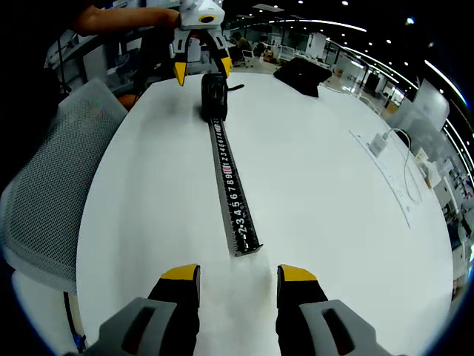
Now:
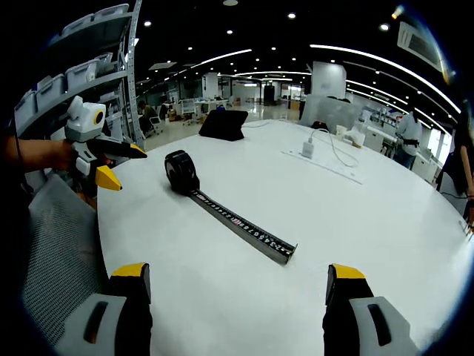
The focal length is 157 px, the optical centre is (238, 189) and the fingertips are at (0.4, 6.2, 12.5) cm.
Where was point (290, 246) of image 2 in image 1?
[256, 240]
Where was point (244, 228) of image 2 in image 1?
[226, 182]
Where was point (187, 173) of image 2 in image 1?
[213, 98]
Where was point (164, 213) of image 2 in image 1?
[174, 131]
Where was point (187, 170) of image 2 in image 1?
[212, 93]
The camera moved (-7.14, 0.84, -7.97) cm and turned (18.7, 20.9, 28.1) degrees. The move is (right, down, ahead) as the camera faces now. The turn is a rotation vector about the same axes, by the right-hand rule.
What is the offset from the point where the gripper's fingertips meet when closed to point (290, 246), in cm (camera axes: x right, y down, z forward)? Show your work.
In image 1: (256, 240)
Lens distortion: too large to triangulate
Depth ~ 20.2 cm
Right of the camera ~ 7.2 cm
Down from the camera ~ 8.0 cm
Offset = (right, down, depth) - fingertips = (7.2, 8.0, 20.2) - (0.4, 6.2, 12.5) = (6.8, 1.8, 7.7) cm
Would closing now pinch that exact spot? no
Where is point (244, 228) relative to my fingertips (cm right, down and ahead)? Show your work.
In image 1: (226, 182)
Lens distortion: small
With the camera's turn undone = (226, 182) rotated by (-18.7, -20.9, -28.1) degrees = (175, 258)
Parallax in x = 175 - 244 = -69 px
Pixels from centre = 175 - 238 = -63 px
Depth = (focal length * move right - pixels from centre * move ahead) / parallax = (157 * (-7.14) - (-63) * (-7.97)) / (-69) = (-1120.98 - 502.11) / (-69) = -1623.09 / (-69) = 23.5 cm
Right of the camera ~ 0.8 cm
Down from the camera ~ 6.0 cm
Offset = (right, down, depth) - fingertips = (0.8, 6.0, 23.5) - (0.4, 6.2, 12.5) = (0.4, -0.2, 11.0) cm
Would closing now pinch that exact spot? no
